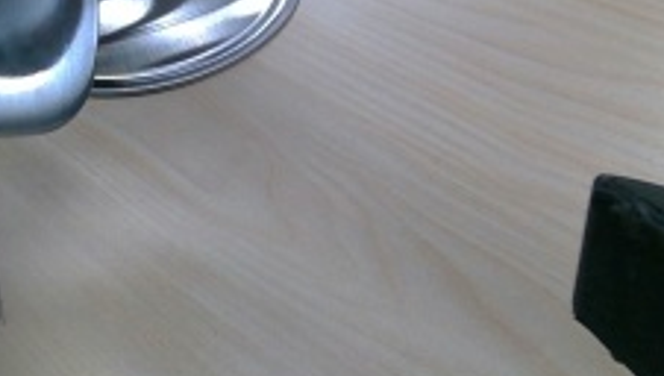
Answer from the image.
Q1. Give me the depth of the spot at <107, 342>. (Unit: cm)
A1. Roughly 17.6 centimetres

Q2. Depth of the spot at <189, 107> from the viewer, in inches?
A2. Roughly 9.3 inches

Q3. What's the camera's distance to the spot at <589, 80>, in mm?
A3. Roughly 248 millimetres

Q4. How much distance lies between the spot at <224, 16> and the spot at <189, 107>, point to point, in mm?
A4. Roughly 50 millimetres

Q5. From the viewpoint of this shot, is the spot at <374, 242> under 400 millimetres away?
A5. Yes

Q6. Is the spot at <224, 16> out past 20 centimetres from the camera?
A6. Yes

